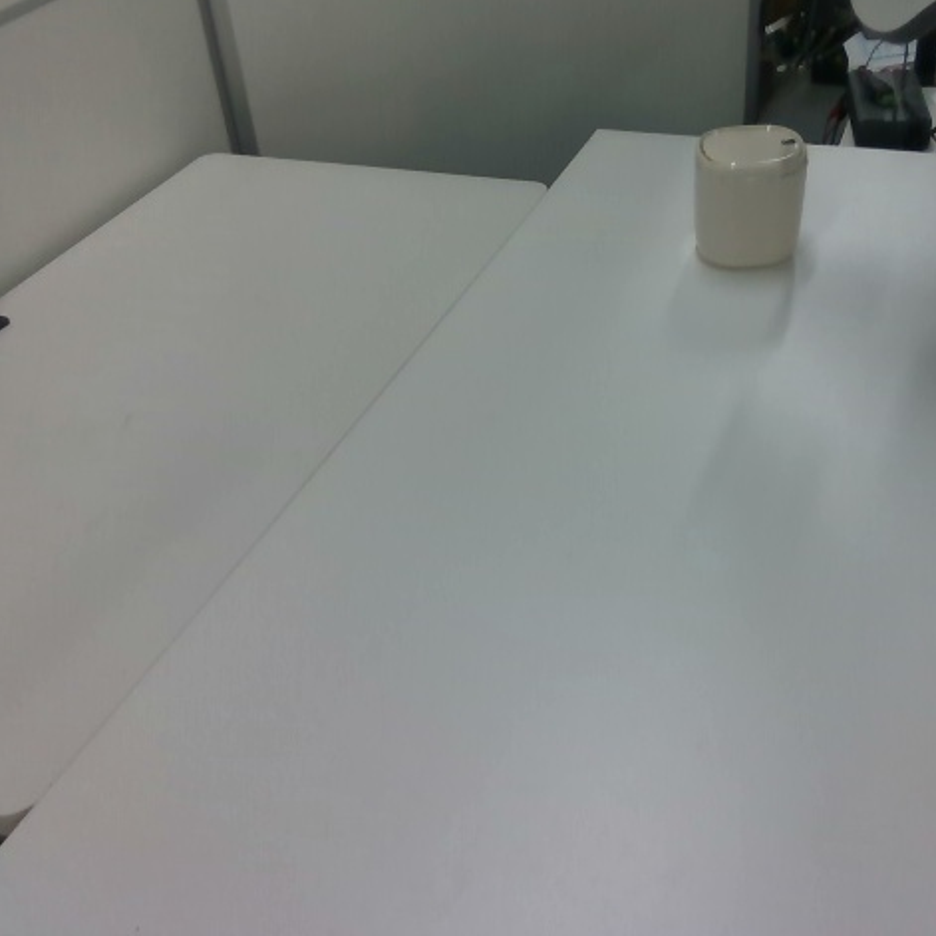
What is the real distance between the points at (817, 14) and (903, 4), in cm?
20.7
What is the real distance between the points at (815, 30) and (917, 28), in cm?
23.0
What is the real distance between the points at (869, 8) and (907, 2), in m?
0.038
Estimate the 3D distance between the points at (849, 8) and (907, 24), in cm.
18.5
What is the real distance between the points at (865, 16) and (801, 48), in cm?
22.9
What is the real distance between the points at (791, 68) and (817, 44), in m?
0.047
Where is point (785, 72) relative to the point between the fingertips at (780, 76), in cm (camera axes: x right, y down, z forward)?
0.2, 0.3, -2.5
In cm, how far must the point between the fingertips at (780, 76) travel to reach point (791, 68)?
3.2
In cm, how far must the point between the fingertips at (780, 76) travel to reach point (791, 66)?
3.6
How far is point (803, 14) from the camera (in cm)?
129.1
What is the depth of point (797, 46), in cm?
134.1
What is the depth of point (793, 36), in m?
1.324
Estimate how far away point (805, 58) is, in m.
1.371
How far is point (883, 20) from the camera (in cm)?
110.1
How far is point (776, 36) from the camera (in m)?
1.313
